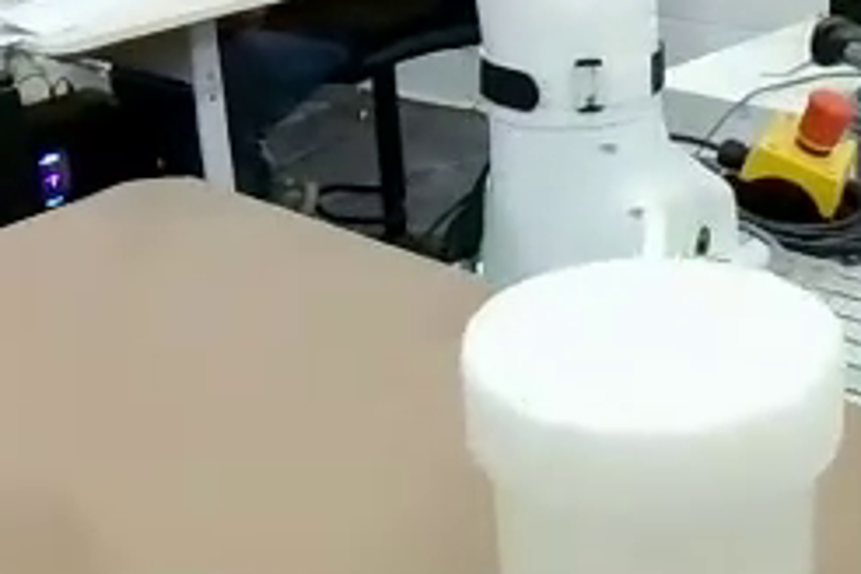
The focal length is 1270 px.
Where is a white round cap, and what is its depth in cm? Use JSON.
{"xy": [642, 372], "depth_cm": 15.8}
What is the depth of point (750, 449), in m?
0.149
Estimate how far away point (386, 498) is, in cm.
43.3
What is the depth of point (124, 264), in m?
0.641
